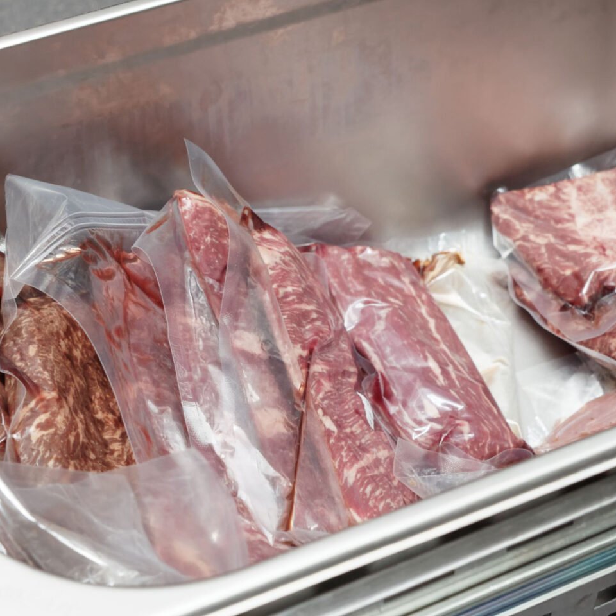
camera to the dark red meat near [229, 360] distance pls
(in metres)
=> 0.775 metres.
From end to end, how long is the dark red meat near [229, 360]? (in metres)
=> 0.218 metres.
